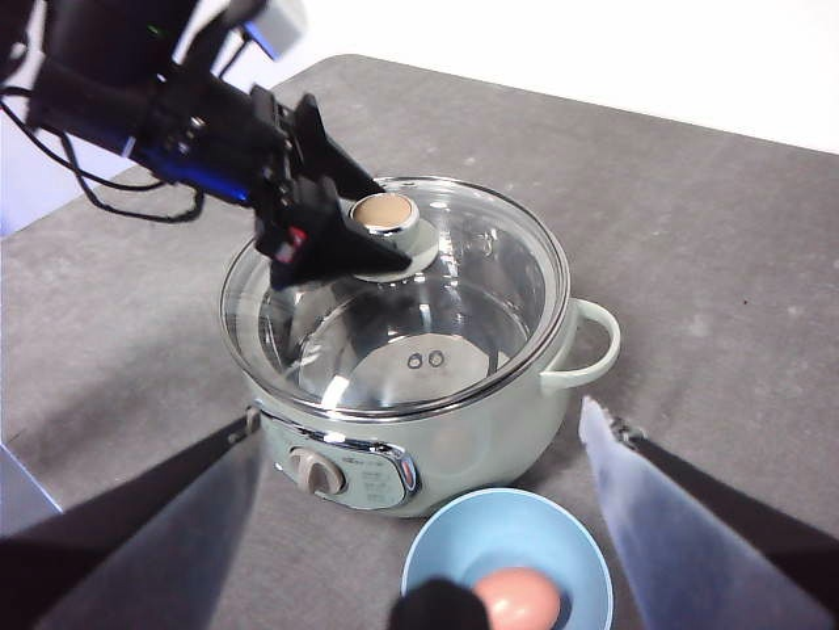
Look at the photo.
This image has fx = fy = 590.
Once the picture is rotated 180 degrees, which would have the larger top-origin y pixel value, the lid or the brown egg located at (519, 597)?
the lid
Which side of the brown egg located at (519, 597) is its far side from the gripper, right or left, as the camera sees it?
right
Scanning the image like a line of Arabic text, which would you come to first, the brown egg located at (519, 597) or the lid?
the brown egg
